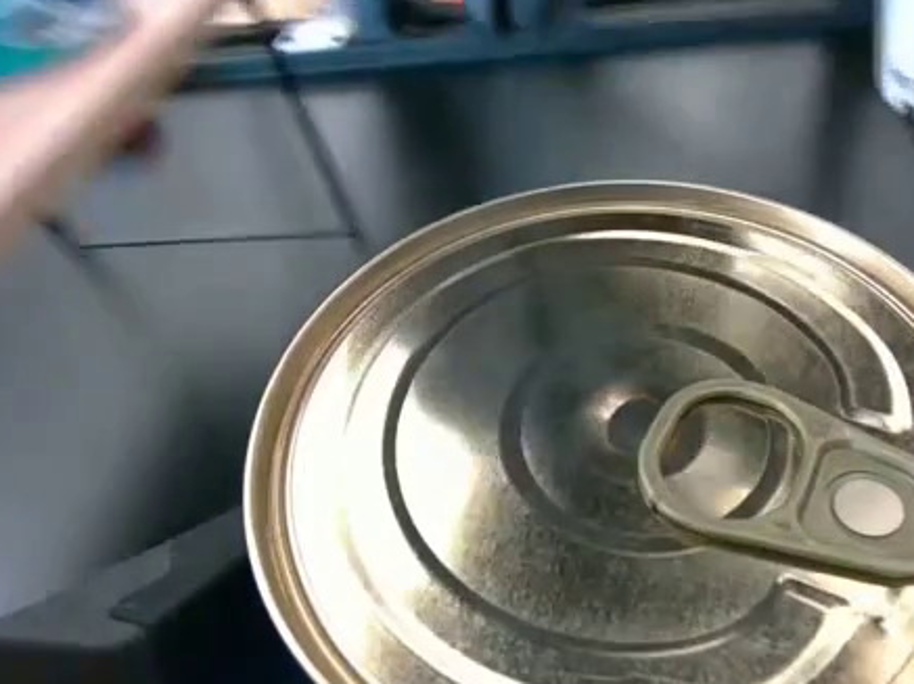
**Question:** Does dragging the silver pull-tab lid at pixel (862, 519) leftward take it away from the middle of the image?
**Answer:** no

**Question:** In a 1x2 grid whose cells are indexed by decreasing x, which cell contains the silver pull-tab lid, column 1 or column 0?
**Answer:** column 0

